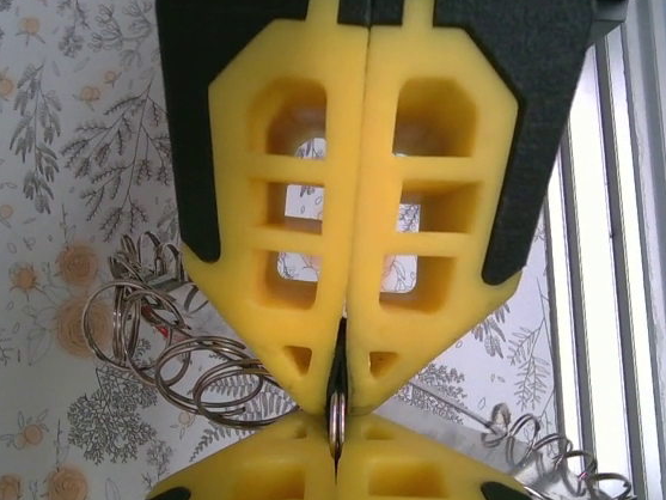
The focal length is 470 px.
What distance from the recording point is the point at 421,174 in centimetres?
6.4

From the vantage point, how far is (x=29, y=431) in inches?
11.83

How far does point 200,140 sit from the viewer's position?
0.064m

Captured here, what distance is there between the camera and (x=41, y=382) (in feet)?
0.997

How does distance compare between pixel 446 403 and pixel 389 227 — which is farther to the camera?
pixel 446 403

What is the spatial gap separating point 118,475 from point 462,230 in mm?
315

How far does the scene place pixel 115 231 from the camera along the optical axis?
31.4 cm

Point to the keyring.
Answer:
(336, 419)

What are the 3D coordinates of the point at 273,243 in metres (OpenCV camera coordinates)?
(-0.009, -0.001, 0.069)

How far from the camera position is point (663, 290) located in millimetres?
303

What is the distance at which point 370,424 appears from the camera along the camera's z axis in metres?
0.083

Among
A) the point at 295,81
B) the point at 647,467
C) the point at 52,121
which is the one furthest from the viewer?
the point at 52,121

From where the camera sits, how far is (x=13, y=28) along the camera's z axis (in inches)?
13.05

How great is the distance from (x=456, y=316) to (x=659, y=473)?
1.035ft

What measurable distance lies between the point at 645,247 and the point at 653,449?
12.9cm

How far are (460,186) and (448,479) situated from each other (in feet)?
0.136

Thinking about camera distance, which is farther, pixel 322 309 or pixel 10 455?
pixel 10 455

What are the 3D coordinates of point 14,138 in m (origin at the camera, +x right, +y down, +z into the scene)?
(-0.223, -0.078, 0.323)
